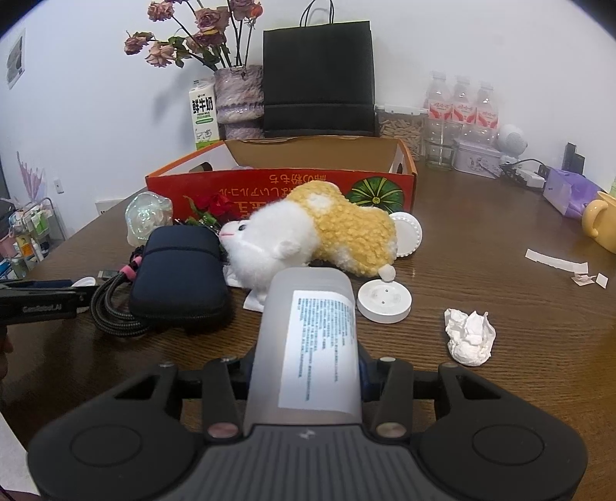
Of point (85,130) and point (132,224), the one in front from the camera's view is point (132,224).
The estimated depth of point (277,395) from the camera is 8 centimeters.
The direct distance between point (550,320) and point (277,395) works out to 24 centimeters.
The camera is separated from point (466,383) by 8 centimeters.
